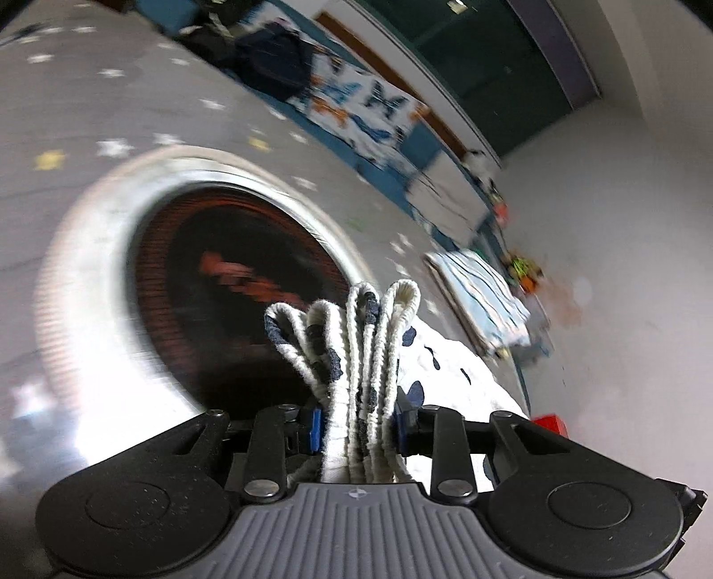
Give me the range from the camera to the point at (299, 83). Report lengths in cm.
120.4 centimeters
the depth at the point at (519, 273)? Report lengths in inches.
79.5 inches
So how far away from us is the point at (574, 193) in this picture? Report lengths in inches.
78.9 inches
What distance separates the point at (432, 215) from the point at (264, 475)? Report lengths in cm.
205.9 centimeters
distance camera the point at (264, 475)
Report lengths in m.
0.064 meters
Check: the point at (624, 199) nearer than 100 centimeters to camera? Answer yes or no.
no
